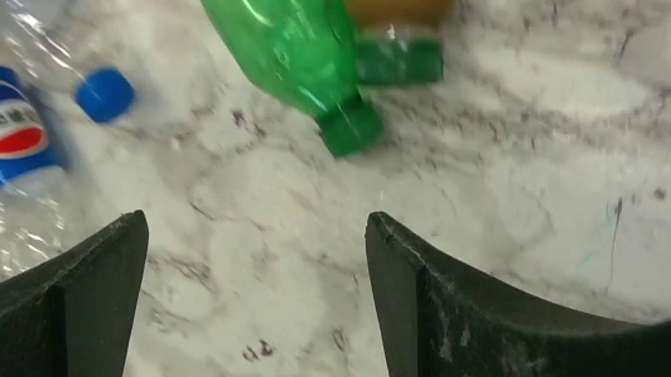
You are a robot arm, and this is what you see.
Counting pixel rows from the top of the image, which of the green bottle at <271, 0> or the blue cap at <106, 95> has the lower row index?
the green bottle
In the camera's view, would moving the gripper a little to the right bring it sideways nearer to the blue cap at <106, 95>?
no
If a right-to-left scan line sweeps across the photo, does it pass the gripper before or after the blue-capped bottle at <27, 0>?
before
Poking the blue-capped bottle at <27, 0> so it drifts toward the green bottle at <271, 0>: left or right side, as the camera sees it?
left
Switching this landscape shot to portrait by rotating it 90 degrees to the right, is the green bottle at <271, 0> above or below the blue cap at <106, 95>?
below
